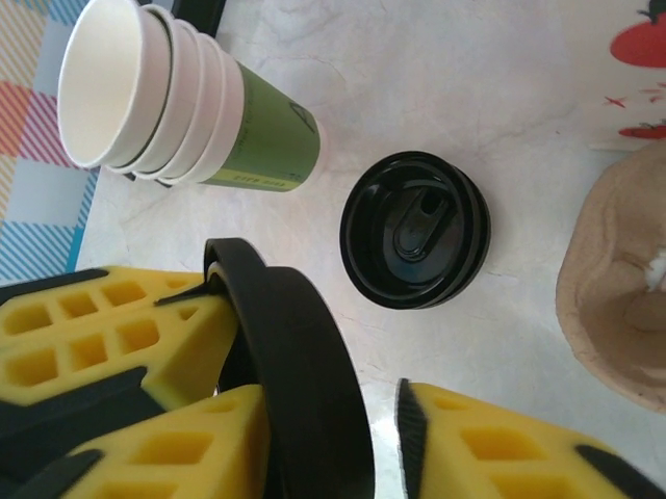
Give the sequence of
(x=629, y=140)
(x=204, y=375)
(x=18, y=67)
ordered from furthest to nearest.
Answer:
(x=18, y=67) > (x=629, y=140) > (x=204, y=375)

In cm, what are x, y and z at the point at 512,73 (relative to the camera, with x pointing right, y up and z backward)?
(10.6, 10.3, -23.4)

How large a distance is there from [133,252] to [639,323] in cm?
47.1

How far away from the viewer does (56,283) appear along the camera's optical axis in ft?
0.400

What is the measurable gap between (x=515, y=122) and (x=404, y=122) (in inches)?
2.81

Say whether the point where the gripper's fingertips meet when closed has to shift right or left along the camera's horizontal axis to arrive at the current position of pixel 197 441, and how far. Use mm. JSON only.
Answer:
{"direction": "left", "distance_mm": 24}

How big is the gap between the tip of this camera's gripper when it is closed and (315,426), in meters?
0.018

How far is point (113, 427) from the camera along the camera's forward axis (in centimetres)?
9.6

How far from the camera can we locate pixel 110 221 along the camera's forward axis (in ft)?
1.683

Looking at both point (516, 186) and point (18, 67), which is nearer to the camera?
point (516, 186)

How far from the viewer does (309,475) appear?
2.86 inches

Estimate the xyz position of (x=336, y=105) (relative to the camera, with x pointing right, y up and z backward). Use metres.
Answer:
(0.006, 0.110, -0.309)

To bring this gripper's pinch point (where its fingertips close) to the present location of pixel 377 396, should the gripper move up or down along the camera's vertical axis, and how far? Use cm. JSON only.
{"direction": "down", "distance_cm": 6.3}

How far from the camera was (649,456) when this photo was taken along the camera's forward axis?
188 millimetres

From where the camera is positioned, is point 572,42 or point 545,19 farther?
point 545,19

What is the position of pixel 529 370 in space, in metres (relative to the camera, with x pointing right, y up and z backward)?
(0.109, -0.065, -0.220)

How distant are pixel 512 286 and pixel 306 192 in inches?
6.54

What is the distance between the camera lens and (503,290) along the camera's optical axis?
23.0cm

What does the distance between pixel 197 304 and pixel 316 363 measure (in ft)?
0.171

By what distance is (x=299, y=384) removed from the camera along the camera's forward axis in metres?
0.078

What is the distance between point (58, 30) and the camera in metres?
0.497

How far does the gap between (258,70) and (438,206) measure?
228 millimetres

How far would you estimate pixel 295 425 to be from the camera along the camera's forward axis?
7.4 centimetres

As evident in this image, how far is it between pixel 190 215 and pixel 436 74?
26.8 centimetres

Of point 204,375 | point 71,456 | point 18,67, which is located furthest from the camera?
point 18,67

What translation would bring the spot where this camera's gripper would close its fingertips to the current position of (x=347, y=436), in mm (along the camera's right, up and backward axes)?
(2, -3, 9)

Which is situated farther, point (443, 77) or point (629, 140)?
point (443, 77)
